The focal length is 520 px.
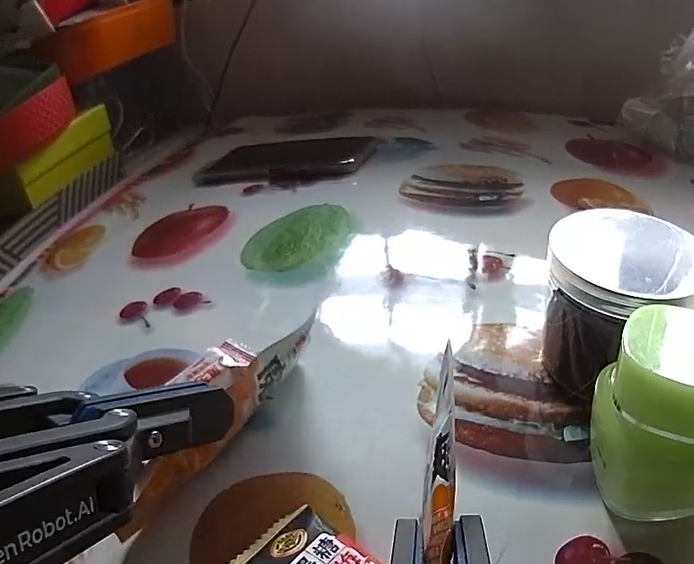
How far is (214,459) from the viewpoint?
0.209 m

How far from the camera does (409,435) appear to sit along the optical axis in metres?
0.202

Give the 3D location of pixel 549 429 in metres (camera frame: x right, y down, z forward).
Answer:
(0.081, 0.058, 0.191)

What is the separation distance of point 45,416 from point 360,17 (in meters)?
0.591

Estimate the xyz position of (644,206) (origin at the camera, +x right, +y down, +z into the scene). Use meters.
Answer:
(0.213, -0.065, 0.338)

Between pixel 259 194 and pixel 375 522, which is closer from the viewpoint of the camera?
pixel 375 522

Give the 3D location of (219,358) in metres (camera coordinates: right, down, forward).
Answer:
(-0.060, 0.034, 0.238)

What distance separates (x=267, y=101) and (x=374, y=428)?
575mm

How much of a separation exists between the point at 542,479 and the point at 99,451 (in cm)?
15.1

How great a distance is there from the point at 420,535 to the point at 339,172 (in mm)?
377

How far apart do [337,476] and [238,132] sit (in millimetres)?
531

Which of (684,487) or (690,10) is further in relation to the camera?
(690,10)

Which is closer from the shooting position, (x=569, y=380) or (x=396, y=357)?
(x=569, y=380)

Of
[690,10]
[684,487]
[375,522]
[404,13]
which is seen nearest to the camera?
[684,487]

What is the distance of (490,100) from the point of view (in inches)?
23.21

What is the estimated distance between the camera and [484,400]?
21.0cm

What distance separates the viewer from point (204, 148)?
1.983 ft

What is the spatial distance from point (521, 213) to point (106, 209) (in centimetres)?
40.2

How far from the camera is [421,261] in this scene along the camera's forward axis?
0.308 metres

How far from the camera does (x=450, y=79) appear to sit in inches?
23.51

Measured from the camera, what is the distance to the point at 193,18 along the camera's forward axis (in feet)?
2.155

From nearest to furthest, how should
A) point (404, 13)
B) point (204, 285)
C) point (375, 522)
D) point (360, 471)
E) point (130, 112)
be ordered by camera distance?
point (375, 522) < point (360, 471) < point (204, 285) < point (404, 13) < point (130, 112)

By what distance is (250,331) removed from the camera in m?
0.281
